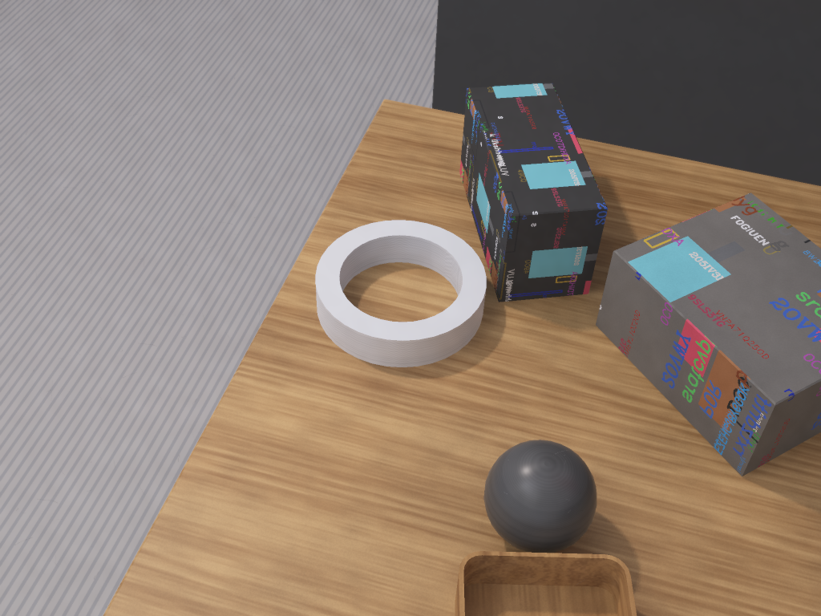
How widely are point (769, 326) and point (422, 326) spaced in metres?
0.193

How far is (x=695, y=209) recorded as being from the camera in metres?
0.719

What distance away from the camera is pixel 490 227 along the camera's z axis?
65.3 cm

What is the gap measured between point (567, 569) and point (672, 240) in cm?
21.0

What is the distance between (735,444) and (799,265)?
11.3cm

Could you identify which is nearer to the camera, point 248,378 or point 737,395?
point 737,395

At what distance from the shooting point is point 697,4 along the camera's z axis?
88.9 centimetres

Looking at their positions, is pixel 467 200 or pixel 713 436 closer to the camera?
pixel 713 436

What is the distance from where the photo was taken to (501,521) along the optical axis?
19.70 inches

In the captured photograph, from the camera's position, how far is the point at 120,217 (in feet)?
6.046

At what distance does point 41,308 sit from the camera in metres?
1.683

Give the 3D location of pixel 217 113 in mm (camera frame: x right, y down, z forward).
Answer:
(-391, -394, 2069)

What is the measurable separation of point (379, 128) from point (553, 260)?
210 millimetres

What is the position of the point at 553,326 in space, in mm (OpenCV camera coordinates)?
(89, 12, 637)

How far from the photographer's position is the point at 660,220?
2.328 feet

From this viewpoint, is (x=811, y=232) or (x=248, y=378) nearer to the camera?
(x=248, y=378)

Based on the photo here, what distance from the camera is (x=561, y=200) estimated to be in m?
0.607
